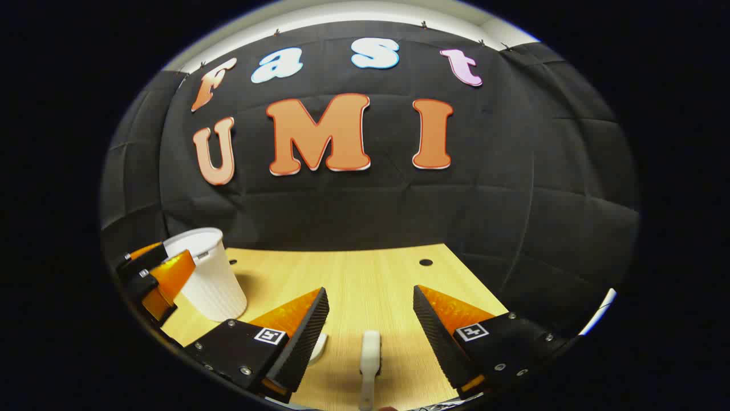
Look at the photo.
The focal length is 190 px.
### Say the depth of point <296, 164>. Report lengths in millimeters. Leave out the unit.
529

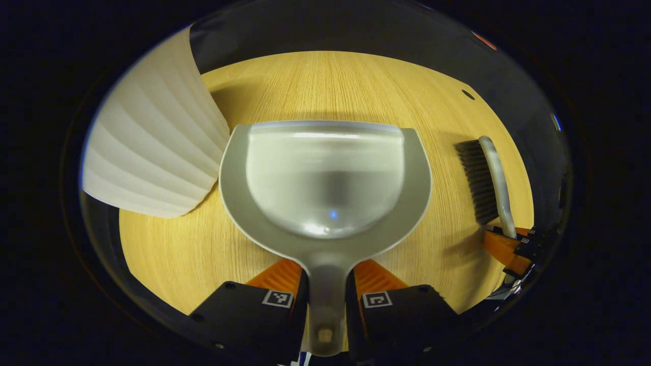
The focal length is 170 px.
### Say the depth of point <389, 196>. Report lengths in millimeters. Leave out the unit.
159

